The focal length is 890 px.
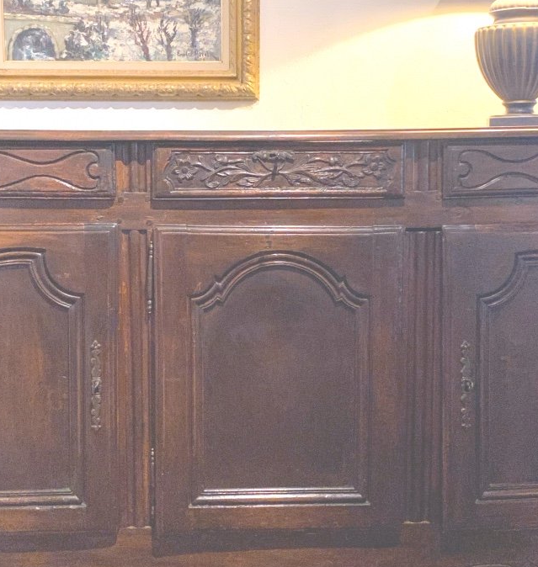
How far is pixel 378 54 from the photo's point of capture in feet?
7.00

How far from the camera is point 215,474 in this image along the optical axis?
1.60 meters

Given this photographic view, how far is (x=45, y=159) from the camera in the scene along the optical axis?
5.06 ft

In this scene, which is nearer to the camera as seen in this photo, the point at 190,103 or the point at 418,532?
the point at 418,532

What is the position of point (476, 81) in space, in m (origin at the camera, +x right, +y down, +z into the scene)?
(0.50, -0.48, 2.17)

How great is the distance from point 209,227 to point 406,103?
80cm

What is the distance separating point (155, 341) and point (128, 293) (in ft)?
0.33

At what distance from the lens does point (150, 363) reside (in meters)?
1.58

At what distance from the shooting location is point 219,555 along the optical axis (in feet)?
5.33

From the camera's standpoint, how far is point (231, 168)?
157 centimetres

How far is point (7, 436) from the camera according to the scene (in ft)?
5.16

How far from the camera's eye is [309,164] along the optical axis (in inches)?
62.2

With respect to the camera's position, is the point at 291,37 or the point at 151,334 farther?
the point at 291,37

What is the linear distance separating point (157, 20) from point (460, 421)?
1.14m

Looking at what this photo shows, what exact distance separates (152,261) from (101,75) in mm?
687

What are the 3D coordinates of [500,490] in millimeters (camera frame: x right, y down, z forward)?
(429, 384, 1643)

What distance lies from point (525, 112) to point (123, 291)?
3.00ft

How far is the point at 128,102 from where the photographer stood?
208cm

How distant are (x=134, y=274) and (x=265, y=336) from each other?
0.85ft

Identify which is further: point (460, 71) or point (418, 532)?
point (460, 71)

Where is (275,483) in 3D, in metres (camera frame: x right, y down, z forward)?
(0.01, 0.37, 1.61)
